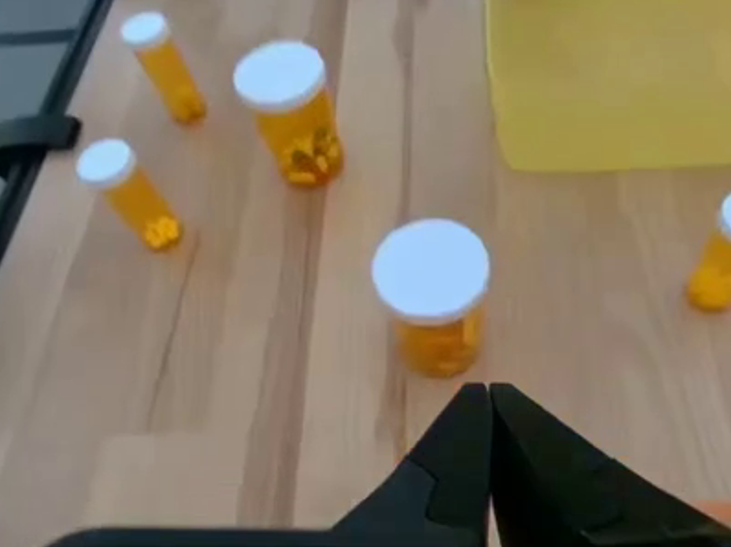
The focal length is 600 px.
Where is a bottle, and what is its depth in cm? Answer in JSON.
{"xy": [280, 78], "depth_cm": 28.7}
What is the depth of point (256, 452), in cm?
26.5
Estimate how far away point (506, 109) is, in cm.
28.6
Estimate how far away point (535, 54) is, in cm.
37.6
